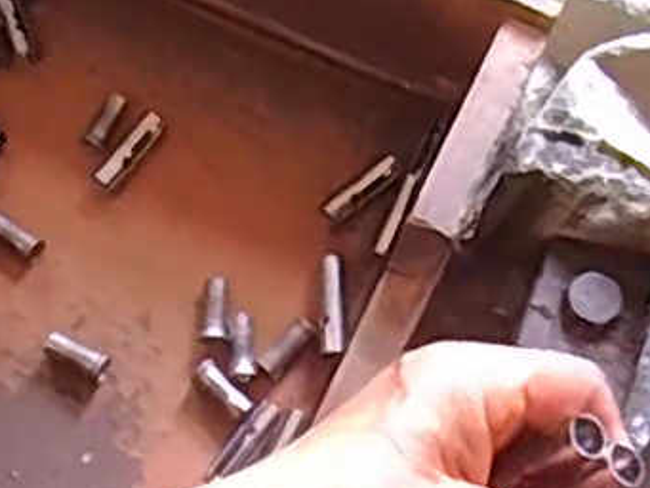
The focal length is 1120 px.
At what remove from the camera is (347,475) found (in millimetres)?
290

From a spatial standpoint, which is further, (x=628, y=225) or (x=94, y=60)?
(x=94, y=60)

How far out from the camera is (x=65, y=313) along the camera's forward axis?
442 millimetres

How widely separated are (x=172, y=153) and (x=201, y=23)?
0.228 feet

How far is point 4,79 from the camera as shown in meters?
0.47

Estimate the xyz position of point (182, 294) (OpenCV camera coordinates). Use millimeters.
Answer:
(-56, 20, 444)

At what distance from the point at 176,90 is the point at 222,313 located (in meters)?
0.11

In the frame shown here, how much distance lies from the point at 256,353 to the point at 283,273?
0.115 feet

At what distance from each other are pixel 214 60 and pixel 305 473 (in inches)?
10.09

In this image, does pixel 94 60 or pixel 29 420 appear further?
pixel 94 60

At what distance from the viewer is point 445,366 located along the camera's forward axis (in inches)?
12.08

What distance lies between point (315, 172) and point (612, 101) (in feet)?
0.40

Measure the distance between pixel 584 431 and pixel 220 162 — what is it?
218 mm

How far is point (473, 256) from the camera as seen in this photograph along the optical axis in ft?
1.53

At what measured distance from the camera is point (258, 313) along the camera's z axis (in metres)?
0.44

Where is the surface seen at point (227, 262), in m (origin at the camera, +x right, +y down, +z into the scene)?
(-0.039, 0.007, 0.448)

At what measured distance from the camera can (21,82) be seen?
477mm

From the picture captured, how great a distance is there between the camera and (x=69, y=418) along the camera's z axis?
428 millimetres

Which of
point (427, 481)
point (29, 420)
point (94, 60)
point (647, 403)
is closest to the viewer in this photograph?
point (427, 481)

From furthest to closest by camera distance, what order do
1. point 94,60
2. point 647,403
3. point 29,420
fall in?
point 94,60 → point 29,420 → point 647,403

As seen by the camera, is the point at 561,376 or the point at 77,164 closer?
the point at 561,376

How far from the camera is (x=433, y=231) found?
1.255 ft

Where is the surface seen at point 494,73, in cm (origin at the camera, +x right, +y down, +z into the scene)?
(6.0, -6.0, 39.6)
